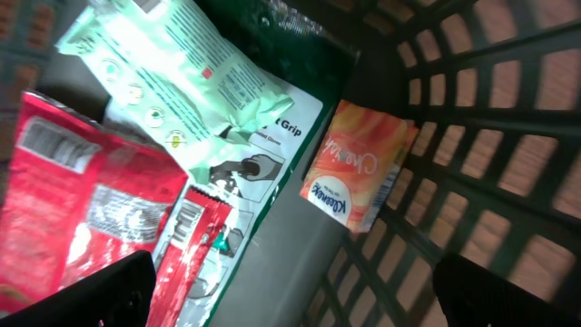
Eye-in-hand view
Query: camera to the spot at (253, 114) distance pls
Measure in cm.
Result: About 18.3 centimetres
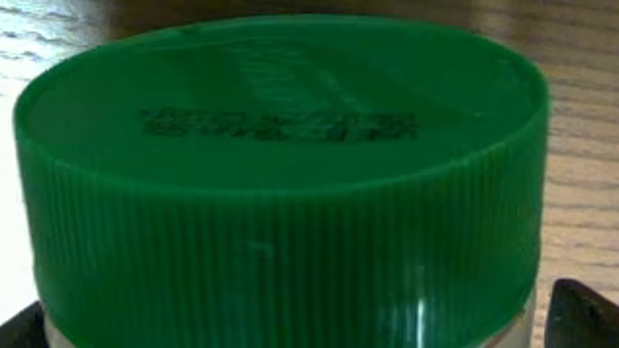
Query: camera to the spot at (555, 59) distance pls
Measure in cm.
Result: About 12.3 centimetres
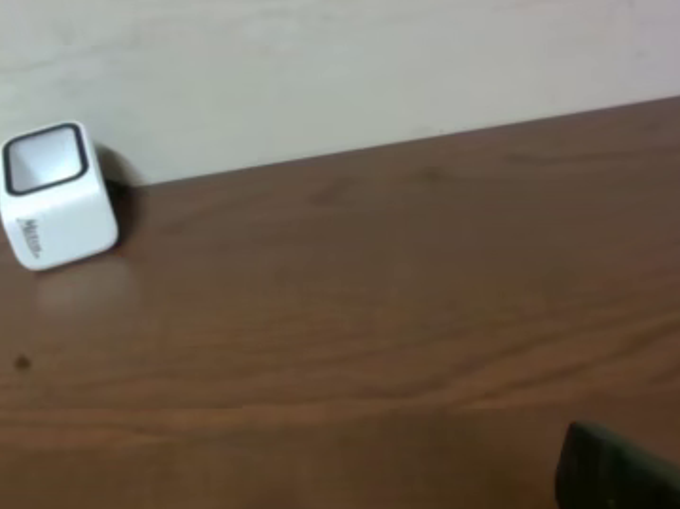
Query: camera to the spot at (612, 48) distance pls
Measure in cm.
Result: About 56.2 centimetres
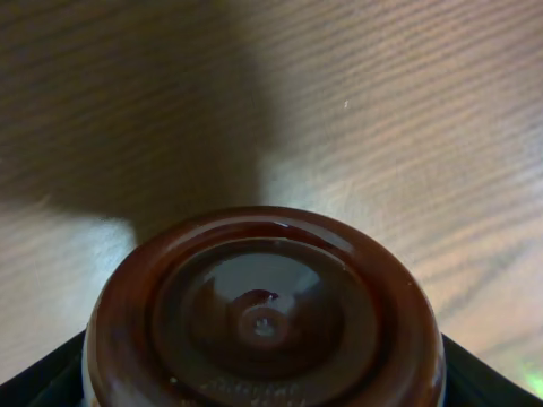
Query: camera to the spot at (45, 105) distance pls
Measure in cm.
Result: About 10.4 centimetres
